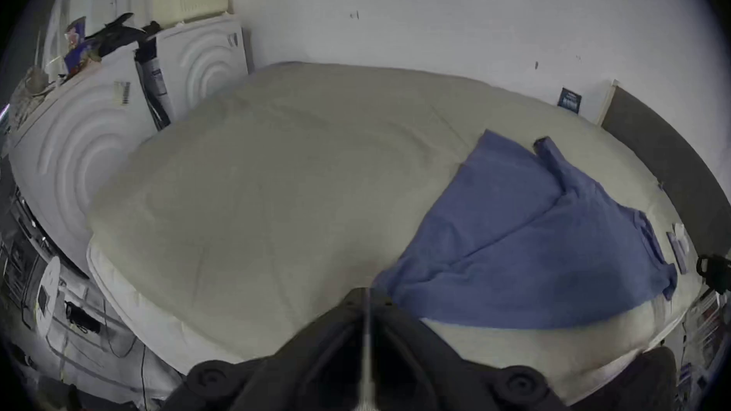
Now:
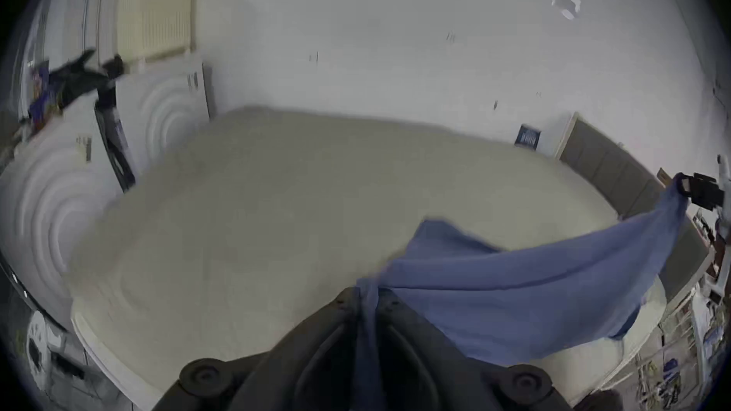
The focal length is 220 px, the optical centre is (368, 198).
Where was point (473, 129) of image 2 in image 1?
[514, 88]
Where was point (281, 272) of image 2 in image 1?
[329, 173]
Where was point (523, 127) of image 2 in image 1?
[564, 90]
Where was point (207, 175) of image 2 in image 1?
[250, 107]
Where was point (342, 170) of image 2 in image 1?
[389, 101]
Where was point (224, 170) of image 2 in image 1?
[267, 103]
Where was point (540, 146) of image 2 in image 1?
[582, 111]
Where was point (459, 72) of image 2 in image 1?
[499, 30]
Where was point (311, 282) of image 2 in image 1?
[362, 181]
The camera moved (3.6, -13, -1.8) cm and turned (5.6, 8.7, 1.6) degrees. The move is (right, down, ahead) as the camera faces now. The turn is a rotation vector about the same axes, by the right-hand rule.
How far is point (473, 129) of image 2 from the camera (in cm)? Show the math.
Same point in image 1: (514, 88)
Lens distortion: too large to triangulate
Depth by eye ≈ 108.9 cm
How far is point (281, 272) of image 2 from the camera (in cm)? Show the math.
Same point in image 1: (329, 173)
Lens distortion: too large to triangulate
Depth by eye ≈ 34.1 cm
